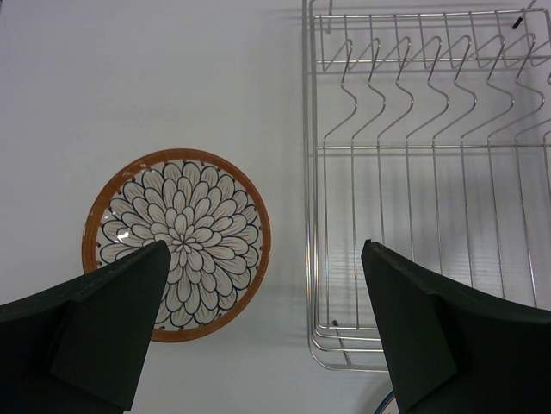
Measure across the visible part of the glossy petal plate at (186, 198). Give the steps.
Real size ≈ 20.3 cm
Edge pixels: (116, 174), (245, 305)
Apparent size = √((245 - 116)² + (305 - 174)²) = 184 px
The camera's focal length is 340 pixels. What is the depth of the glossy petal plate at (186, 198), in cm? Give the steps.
Depth = focal length × real size / apparent size = 340 × 20.3 / 184 = 37.5 cm
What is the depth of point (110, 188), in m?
0.37
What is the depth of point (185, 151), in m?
0.38
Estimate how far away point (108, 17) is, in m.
0.46
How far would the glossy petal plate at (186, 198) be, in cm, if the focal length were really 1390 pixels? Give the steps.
Depth = focal length × real size / apparent size = 1390 × 20.3 / 184 = 153.4 cm
